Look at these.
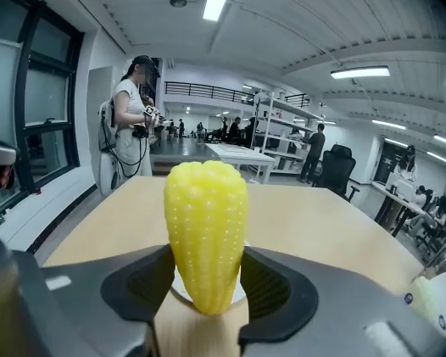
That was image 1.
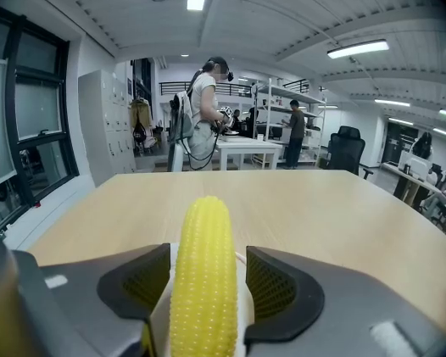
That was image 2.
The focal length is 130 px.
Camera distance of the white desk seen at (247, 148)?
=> About 40.4 inches.
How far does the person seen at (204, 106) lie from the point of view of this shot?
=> About 35.1 inches.
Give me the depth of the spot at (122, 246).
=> About 5.1 inches.
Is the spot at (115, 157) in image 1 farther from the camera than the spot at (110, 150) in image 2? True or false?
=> False.
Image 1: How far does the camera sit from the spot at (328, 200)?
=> About 19.4 inches.
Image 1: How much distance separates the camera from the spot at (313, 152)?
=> About 125.6 inches.
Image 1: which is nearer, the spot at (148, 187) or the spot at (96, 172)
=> The spot at (148, 187).
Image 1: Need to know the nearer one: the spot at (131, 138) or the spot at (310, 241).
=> The spot at (310, 241).
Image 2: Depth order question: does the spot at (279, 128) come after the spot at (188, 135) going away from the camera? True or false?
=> True.
